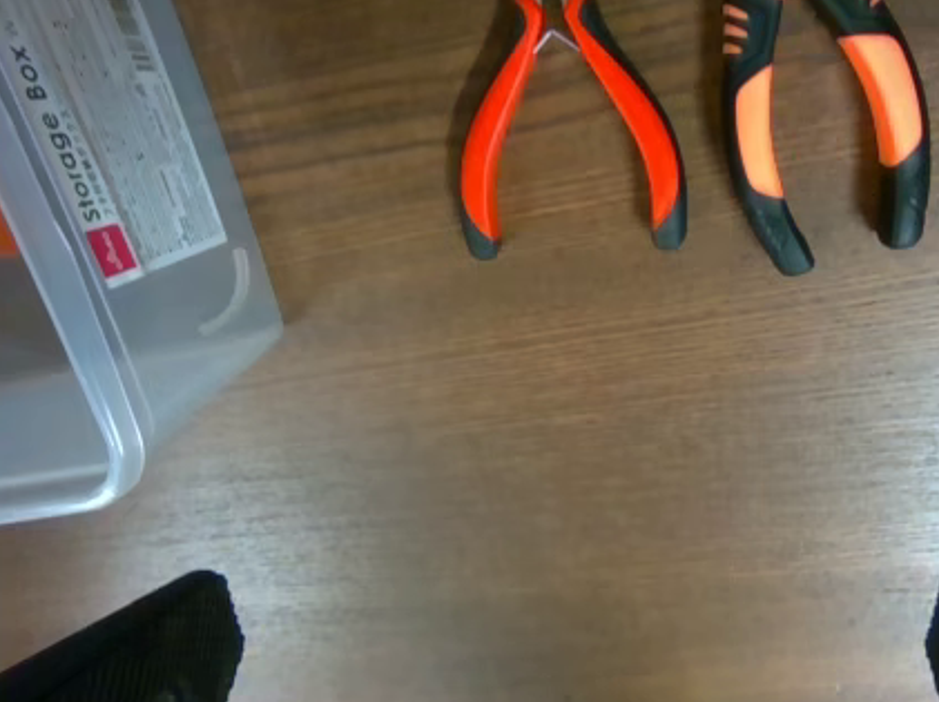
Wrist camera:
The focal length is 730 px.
Before approaching the container seen at (74, 295), how far must I move horizontally and vertically to be lined up in centimeters? Return JSON. Positive means left and up.
Answer: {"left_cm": 11.8, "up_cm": 1.2}
What forward advance puts the fingertips level with the container seen at (74, 295) in centimeters? Return JSON.
Answer: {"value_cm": 8.4}
